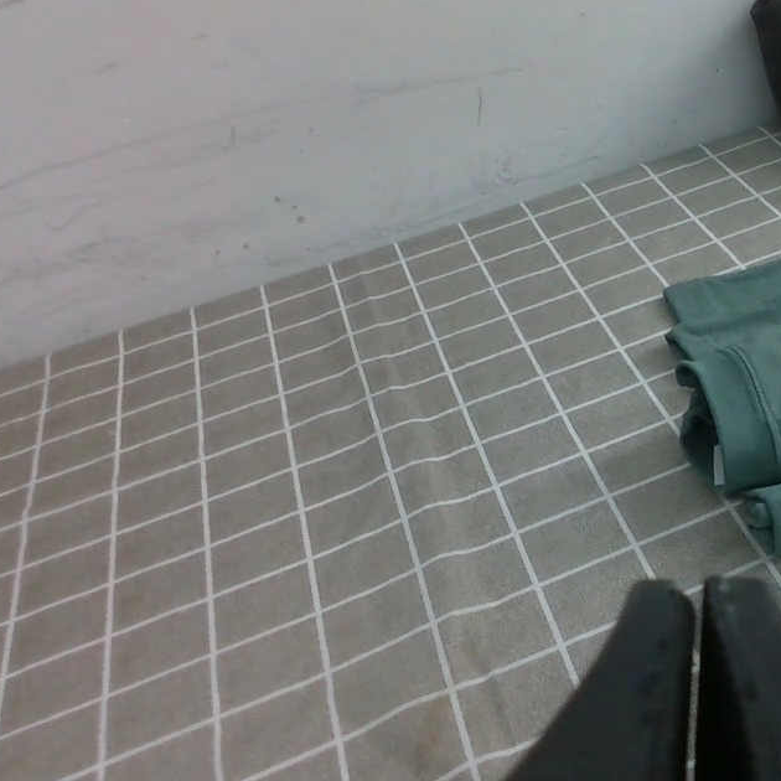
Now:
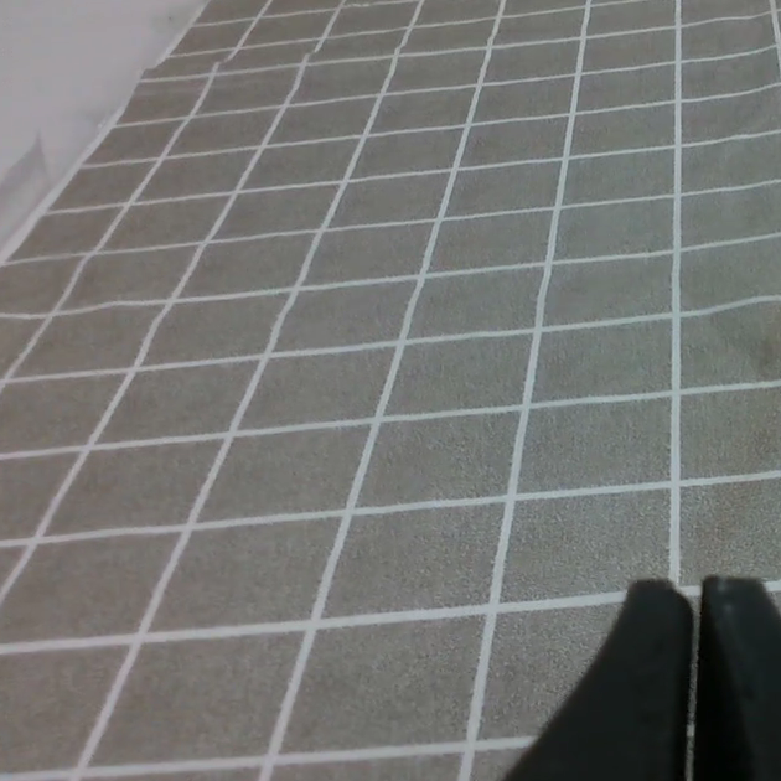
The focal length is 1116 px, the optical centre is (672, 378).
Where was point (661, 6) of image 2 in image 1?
[268, 409]
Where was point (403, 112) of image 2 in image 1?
[45, 583]
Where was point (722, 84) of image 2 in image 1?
[337, 484]
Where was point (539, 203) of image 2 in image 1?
[196, 654]
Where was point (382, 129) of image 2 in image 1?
[27, 609]
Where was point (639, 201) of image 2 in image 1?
[285, 628]
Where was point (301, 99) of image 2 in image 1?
out of view
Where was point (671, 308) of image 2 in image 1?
[333, 735]
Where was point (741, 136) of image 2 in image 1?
[363, 536]
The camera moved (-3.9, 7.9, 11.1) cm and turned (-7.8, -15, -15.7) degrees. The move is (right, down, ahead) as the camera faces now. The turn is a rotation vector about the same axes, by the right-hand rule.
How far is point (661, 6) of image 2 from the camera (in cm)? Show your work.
Match in image 1: (268, 409)
Lens distortion: small
With the camera's turn undone = (268, 409) rotated by (7.8, 15, 15.7) degrees = (597, 193)
Parallax in y = 193 - 6 = 187 px
Pixels from centre = 193 - 378 = -185 px
Depth = (focal length * move down - pixels from centre * move ahead) / parallax = (1116 * 7.9 - (-185) * 11.1) / 187 = (8816.4 - (-2053.5)) / 187 = 10869.9 / 187 = 58.1 cm
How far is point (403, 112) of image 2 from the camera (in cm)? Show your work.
Match in image 1: (45, 583)
Lens distortion: small
With the camera's turn undone = (45, 583) rotated by (7.8, 15, 15.7) degrees = (379, 297)
Parallax in y = 297 - 112 = 185 px
Pixels from centre = 297 - 378 = -81 px
Depth = (focal length * move down - pixels from centre * move ahead) / parallax = (1116 * 7.9 - (-81) * 11.1) / 185 = (8816.4 - (-899.1)) / 185 = 9715.5 / 185 = 52.5 cm
